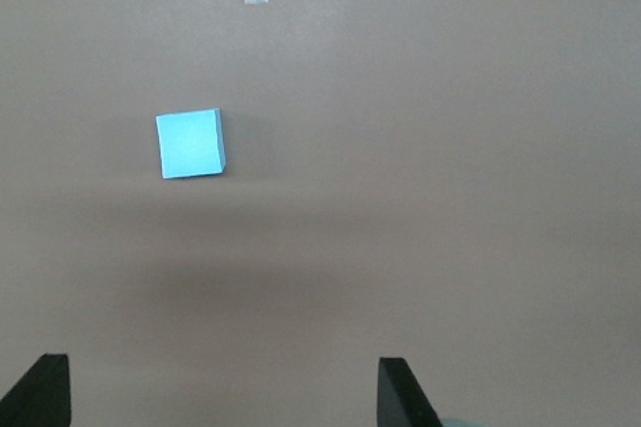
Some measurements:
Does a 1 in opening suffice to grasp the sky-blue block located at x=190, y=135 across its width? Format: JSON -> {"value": false}
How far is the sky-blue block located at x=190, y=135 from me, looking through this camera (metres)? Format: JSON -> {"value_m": 0.514}
